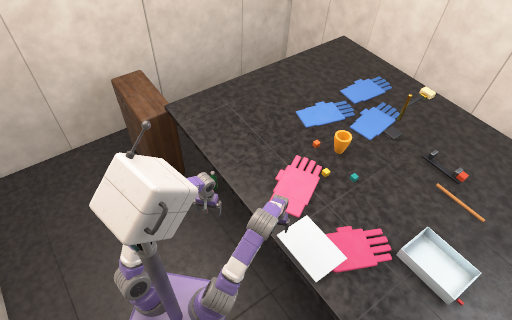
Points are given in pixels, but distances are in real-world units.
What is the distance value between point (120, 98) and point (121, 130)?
0.832m

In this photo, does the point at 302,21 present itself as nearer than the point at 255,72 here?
No

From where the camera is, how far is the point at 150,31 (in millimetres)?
3088

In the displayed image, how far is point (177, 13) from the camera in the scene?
3.131 meters

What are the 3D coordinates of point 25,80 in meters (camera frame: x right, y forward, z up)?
(-1.816, 2.728, 0.626)

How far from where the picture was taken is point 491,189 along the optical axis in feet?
7.123

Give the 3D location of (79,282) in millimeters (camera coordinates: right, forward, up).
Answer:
(-1296, 2542, -899)

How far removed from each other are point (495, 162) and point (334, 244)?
4.418ft

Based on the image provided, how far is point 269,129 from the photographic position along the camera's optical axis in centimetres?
245.1

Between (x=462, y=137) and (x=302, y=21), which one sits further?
(x=302, y=21)

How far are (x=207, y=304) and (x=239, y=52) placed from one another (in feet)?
10.253

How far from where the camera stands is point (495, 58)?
2.395 metres

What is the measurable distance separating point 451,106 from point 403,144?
2.148ft

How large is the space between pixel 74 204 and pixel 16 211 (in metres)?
0.461

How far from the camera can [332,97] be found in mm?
2713

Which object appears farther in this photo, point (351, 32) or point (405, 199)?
point (351, 32)

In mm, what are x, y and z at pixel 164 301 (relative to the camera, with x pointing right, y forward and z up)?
(-318, 1205, -492)

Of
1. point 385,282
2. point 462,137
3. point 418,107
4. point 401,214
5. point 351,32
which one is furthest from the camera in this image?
point 351,32

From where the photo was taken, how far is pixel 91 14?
2.707 metres

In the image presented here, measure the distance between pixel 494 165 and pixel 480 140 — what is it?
0.232 meters

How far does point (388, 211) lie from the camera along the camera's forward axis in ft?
6.676

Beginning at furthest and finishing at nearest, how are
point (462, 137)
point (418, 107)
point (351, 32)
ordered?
point (351, 32)
point (418, 107)
point (462, 137)

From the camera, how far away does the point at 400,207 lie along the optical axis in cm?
205.7
